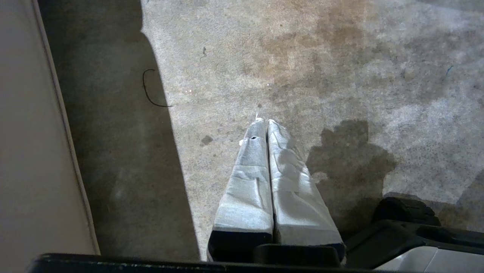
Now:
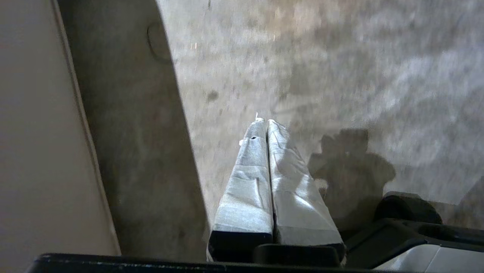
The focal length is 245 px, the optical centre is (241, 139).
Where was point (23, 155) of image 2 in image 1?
[16, 237]
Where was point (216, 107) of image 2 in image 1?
[210, 151]
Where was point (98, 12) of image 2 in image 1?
[94, 56]
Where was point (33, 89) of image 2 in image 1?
[28, 164]
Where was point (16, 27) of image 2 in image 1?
[13, 106]
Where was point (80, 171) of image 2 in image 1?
[74, 233]
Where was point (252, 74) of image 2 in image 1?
[245, 120]
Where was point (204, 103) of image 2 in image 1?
[198, 147]
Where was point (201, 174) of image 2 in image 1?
[195, 215]
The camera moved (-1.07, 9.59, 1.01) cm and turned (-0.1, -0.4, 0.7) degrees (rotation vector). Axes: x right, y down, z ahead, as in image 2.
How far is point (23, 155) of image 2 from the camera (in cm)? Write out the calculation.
Match in image 1: (16, 237)
Lens distortion: small
Corrected for the turn = (16, 237) rotated by (0.1, 0.4, -0.7) degrees = (20, 239)
Shift in y = 239 - 155 = 84 px
Pixels from centre = 239 - 139 = 100 px
Depth = (focal length * move down - pixels from centre * move ahead) / shift = (245 * 9.59 - 100 * 1.01) / 84 = (2349.55 - 101) / 84 = 2248.55 / 84 = 26.8 cm
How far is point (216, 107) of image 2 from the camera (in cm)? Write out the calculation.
Match in image 1: (210, 151)
Lens distortion: small
Corrected for the turn = (210, 151) rotated by (0.1, 0.4, -0.7) degrees = (212, 151)
Shift in y = 151 - 107 = 44 px
Pixels from centre = 151 - 139 = 12 px
Depth = (focal length * move down - pixels from centre * move ahead) / shift = (245 * 9.59 - 12 * 1.01) / 44 = (2349.55 - 12.12) / 44 = 2337.43 / 44 = 53.1 cm
